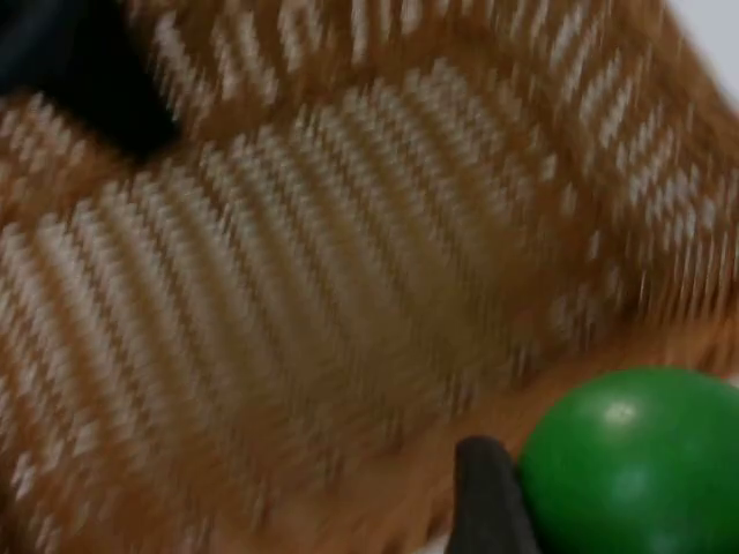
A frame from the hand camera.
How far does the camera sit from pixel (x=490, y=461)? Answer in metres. Approximately 0.103 m.
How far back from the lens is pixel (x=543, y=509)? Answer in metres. I'd estimate 0.144 m.
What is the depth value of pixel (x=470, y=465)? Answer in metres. Around 0.103 m.
